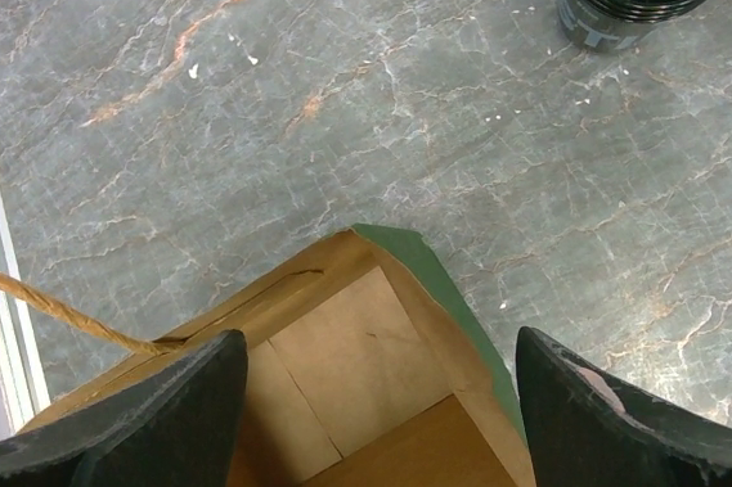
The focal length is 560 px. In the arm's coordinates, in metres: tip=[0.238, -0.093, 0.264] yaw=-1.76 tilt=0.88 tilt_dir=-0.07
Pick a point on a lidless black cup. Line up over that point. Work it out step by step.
Lidless black cup: pixel (594, 23)
Where the gripper would land: (432, 295)
Gap right in the picture: about 0.098 m
Gap up in the picture: about 0.159 m
Picture right, in the arm's axes = (cos(yaw), sin(yaw)) = (cos(-1.76), sin(-1.76)) = (-0.188, -0.982)
Picture up, in the arm's axes = (-sin(yaw), cos(yaw)) = (0.982, -0.188)
Move = gap right * picture right + gap up * picture up = 0.098 * (-0.188, -0.982) + 0.159 * (0.982, -0.188) = (0.138, -0.126) m
Goal = tip + move = (0.238, -0.093) + (0.138, -0.126) = (0.376, -0.219) m
Length of the move = sqrt(0.138^2 + (-0.126)^2) = 0.187 m
Lined up to begin with (within 0.02 m)? 0.187 >= 0.02, so no
